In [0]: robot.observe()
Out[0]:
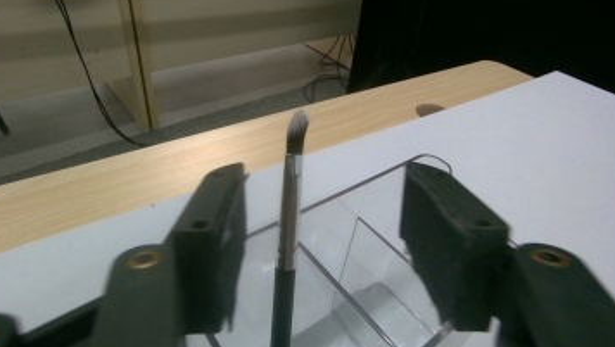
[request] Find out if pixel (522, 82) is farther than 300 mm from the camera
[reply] yes
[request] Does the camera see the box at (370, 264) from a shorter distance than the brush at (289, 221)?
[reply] no
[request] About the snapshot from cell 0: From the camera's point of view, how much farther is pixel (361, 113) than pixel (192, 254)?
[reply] about 375 mm
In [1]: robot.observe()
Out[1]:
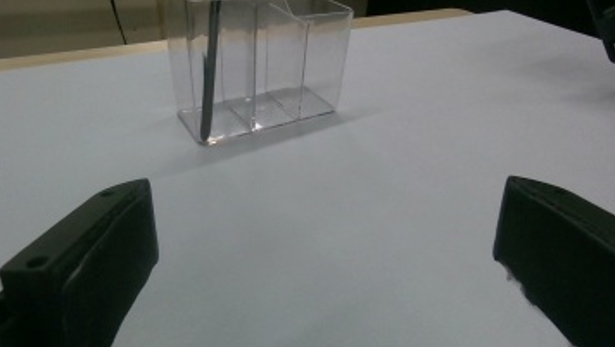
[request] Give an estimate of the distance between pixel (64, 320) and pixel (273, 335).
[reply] about 121 mm
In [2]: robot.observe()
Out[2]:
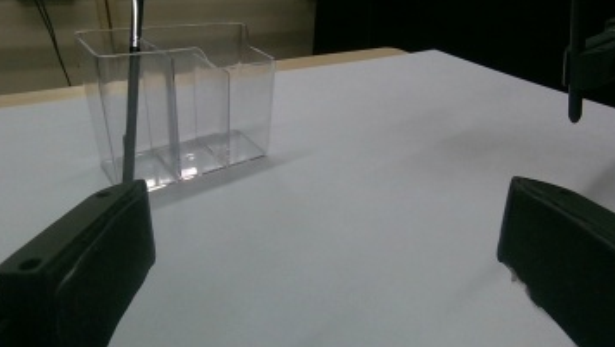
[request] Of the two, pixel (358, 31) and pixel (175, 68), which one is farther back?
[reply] pixel (358, 31)
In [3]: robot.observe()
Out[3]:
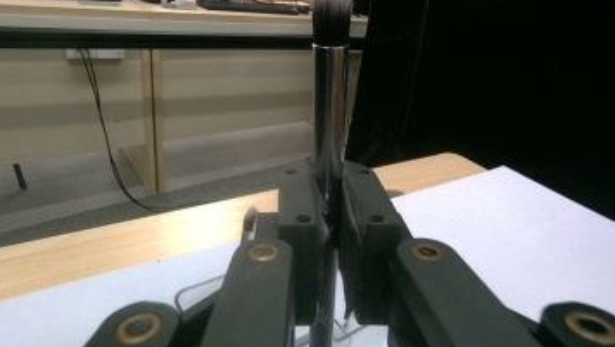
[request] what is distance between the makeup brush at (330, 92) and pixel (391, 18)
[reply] about 1401 mm
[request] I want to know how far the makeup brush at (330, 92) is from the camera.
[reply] about 86 mm
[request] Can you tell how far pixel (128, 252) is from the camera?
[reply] about 383 mm
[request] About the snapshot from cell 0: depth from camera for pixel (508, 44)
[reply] about 1136 mm
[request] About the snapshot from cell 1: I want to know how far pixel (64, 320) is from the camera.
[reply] about 56 mm
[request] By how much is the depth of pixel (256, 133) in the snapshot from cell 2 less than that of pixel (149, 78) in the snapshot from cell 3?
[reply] 999 mm
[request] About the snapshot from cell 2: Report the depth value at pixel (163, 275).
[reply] about 205 mm
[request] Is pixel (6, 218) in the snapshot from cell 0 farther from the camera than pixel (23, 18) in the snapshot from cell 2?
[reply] no
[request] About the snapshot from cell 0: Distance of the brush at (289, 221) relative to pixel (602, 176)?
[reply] about 386 mm
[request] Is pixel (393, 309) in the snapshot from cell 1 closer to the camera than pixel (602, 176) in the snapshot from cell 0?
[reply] yes
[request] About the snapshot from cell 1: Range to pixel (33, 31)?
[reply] about 1155 mm
